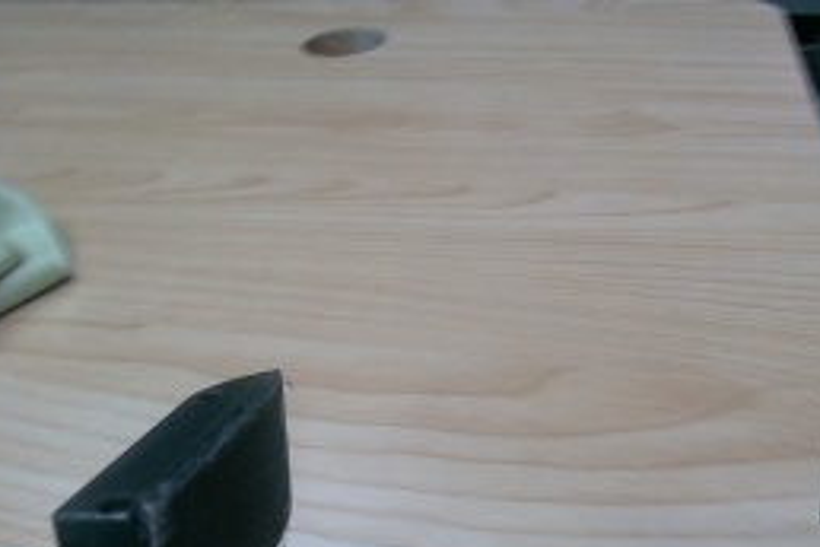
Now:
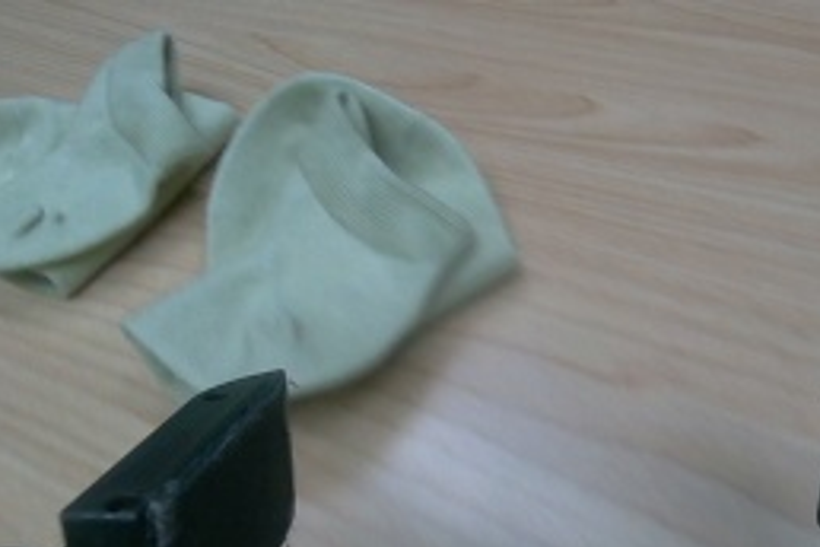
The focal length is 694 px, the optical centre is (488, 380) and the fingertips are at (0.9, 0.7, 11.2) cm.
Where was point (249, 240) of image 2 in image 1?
out of view
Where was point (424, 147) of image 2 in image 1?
[1, 208]
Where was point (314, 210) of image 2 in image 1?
out of view
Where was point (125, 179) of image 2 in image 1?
out of view
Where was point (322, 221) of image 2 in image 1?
out of view
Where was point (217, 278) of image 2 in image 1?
out of view
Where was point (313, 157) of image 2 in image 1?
out of view
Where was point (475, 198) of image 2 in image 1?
[40, 235]
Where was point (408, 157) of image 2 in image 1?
out of view
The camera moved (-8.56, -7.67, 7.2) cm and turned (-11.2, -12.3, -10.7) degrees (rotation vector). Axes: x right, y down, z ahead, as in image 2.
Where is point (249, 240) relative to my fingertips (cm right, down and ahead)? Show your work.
In image 1: out of view, so can't triangulate
Depth ~ 17.8 cm
Right of the camera = (x - centre x) * depth / focal length = (249 - 488) * 17.8 / 694 = -6.1 cm
Down from the camera = (y - centre y) * depth / focal length = (240 - 380) * 17.8 / 694 = -3.6 cm
From the fingertips = (right, down, depth) - fingertips = (-6.1, -3.6, 17.8) - (0.9, 0.7, 11.2) = (-7.0, -4.3, 6.6) cm
Is that point where the fingertips would close? no
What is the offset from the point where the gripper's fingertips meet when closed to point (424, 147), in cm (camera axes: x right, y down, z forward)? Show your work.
In image 1: (1, 208)
Lens distortion: small
Corrected for the turn = (1, 208) rotated by (11.2, 12.3, 10.7) degrees = (218, 11)
Disparity in x = 218 - 424 = -206 px
Pixels from centre = 218 - 488 = -270 px
Depth = (focal length * move right - pixels from centre * move ahead) / disparity = (694 * (-8.56) - (-270) * 7.2) / (-206) = (-5940.64 - (-1944)) / (-206) = -3996.64 / (-206) = 19.4 cm
Right of the camera = (x - centre x) * depth / focal length = (424 - 488) * 19.4 / 694 = -1.8 cm
Down from the camera = (y - centre y) * depth / focal length = (147 - 380) * 19.4 / 694 = -6.5 cm
From the fingertips = (right, down, depth) - fingertips = (-1.8, -6.5, 19.4) - (0.9, 0.7, 11.2) = (-2.7, -7.2, 8.2) cm
Is that point where the fingertips would close? no
